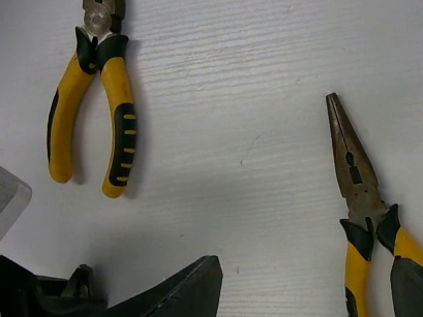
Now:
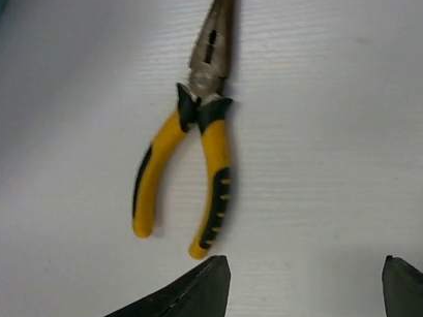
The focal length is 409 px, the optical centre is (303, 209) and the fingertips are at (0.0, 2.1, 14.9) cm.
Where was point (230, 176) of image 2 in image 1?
[135, 113]
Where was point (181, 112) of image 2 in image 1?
[80, 53]
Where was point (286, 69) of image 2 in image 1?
[177, 3]
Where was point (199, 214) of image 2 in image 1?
[108, 152]
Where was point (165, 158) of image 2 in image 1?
[73, 103]
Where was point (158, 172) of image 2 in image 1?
[68, 118]
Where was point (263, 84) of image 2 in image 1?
[156, 20]
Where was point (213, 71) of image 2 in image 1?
[105, 10]
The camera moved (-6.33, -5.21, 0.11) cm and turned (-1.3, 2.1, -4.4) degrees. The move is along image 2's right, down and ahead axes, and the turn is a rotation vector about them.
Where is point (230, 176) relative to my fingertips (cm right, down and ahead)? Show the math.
Same point in image 1: (135, 113)
Lens distortion: small
With the camera's turn undone = (135, 113) rotated by (1.3, -2.1, 4.4) degrees = (125, 88)
Parallax in x = 125 − 230 = -105 px
Pixels from centre = 125 − 303 = -178 px
Depth = (focal length × move right − pixels from centre × move ahead) ÷ parallax = (409 × (-6.33) − (-178) × 0.11) ÷ (-105) = (-2588.97 − (-19.58)) ÷ (-105) = -2569.39 ÷ (-105) = 24.5 cm
Right of the camera = (x − centre x) × depth ÷ focal length = (230 − 303) × 24.5 ÷ 409 = -4.4 cm
Down from the camera = (y − centre y) × depth ÷ focal length = (176 − 209) × 24.5 ÷ 409 = -2.0 cm
Offset = (right, down, depth) − fingertips = (-4.4, -2.0, 24.5) − (0.0, 2.1, 14.9) = (-4.4, -4.1, 9.6) cm
Is that point where the fingertips would close? no
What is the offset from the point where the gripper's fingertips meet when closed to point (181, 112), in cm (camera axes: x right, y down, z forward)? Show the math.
Same point in image 1: (80, 53)
Lens distortion: small
With the camera's turn undone = (80, 53) rotated by (1.3, -2.1, 4.4) degrees = (71, 21)
Parallax in x = 71 − 181 = -110 px
Pixels from centre = 71 − 303 = -232 px
Depth = (focal length × move right − pixels from centre × move ahead) ÷ parallax = (409 × (-6.33) − (-232) × 0.11) ÷ (-110) = (-2588.97 − (-25.52)) ÷ (-110) = -2563.45 ÷ (-110) = 23.3 cm
Right of the camera = (x − centre x) × depth ÷ focal length = (181 − 303) × 23.3 ÷ 409 = -7.0 cm
Down from the camera = (y − centre y) × depth ÷ focal length = (112 − 209) × 23.3 ÷ 409 = -5.5 cm
Offset = (right, down, depth) − fingertips = (-7.0, -5.5, 23.3) − (0.0, 2.1, 14.9) = (-7.0, -7.6, 8.4) cm
Is that point where the fingertips would close? no
